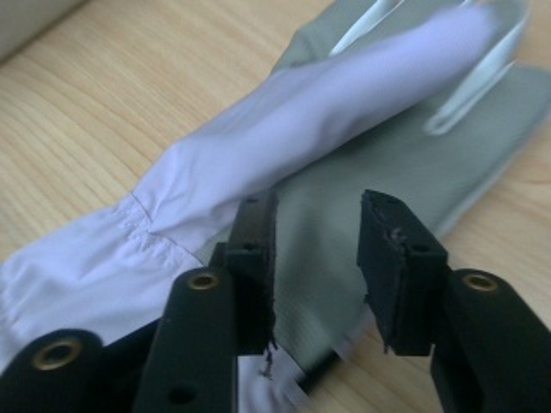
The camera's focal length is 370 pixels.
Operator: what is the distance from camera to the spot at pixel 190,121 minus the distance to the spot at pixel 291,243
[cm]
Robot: ~7.6 centimetres.
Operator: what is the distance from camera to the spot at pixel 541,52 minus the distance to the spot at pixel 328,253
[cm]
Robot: ~6.7 centimetres.
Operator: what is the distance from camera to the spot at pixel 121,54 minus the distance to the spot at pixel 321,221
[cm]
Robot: ~9.8 centimetres.
